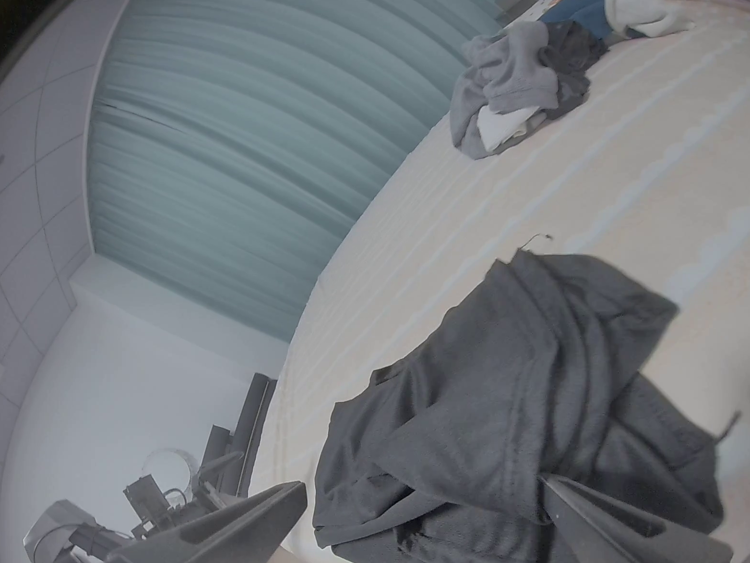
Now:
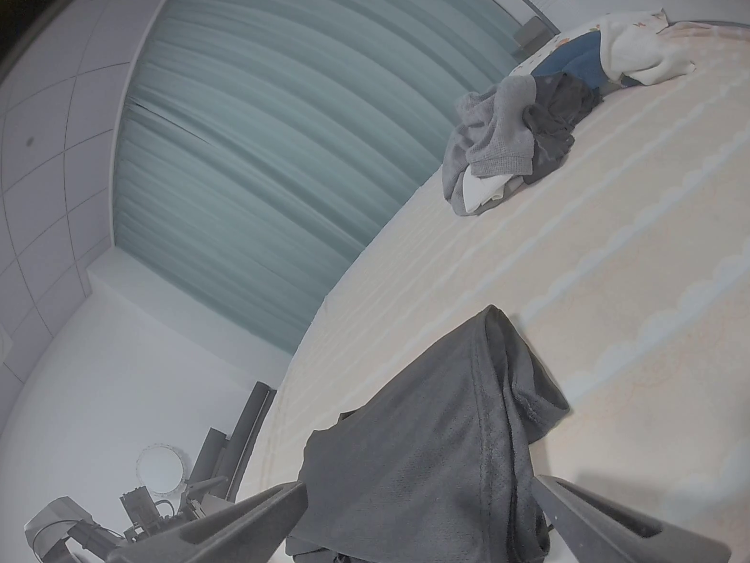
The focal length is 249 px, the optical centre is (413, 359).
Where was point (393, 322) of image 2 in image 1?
[416, 270]
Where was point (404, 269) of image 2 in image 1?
[416, 222]
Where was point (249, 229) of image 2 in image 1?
[235, 216]
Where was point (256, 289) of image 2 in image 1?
[247, 279]
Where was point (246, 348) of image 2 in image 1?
[242, 340]
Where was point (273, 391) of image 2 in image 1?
[273, 380]
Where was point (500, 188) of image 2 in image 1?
[523, 123]
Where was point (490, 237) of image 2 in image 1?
[522, 167]
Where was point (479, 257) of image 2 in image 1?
[515, 186]
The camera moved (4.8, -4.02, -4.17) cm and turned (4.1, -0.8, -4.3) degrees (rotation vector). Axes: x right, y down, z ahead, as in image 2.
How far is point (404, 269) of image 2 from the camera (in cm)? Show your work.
Match in image 1: (416, 222)
Lens distortion: too large to triangulate
Estimated depth: about 48.6 cm
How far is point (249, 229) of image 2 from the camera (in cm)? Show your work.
Match in image 1: (235, 216)
Lens distortion: too large to triangulate
Estimated depth: about 157.9 cm
